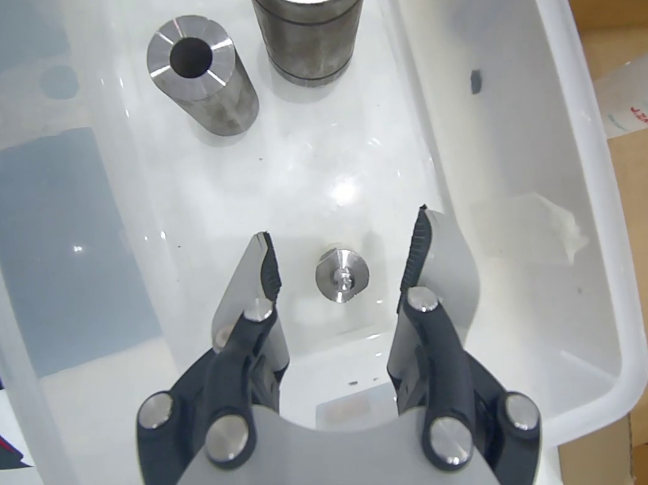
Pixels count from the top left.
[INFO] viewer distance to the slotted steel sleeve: 126 mm
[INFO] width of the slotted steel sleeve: 36 mm
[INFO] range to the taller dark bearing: 109 mm
